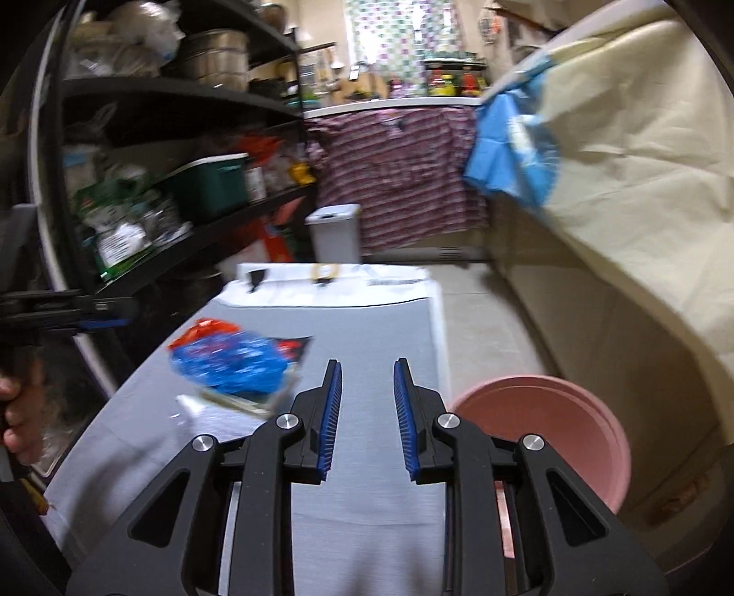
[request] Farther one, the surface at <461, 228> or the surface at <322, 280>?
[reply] The surface at <461, 228>.
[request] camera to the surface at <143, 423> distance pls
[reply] 25.4 centimetres.
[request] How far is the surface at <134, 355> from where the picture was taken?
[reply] 47.8 centimetres.
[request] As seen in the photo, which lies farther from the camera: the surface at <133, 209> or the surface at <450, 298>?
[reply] The surface at <450, 298>.
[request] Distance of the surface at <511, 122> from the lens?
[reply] 60.0 centimetres.
